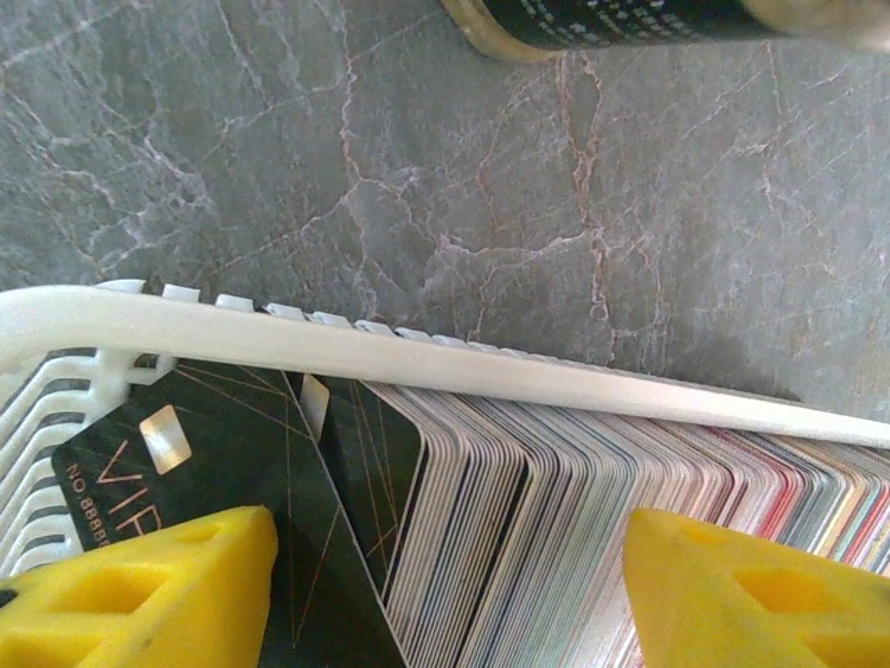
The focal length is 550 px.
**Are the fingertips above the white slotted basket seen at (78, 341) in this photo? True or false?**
False.

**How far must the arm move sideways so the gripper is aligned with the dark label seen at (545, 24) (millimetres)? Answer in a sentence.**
I need to move sideways to line up with the dark label seen at (545, 24), and the move is 15 millimetres to the right.

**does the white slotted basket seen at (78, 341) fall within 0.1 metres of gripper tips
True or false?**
true

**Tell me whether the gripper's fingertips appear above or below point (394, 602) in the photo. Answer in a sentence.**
The gripper's fingertips appear above point (394, 602) in the photo.

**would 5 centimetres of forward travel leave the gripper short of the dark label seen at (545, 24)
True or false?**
false

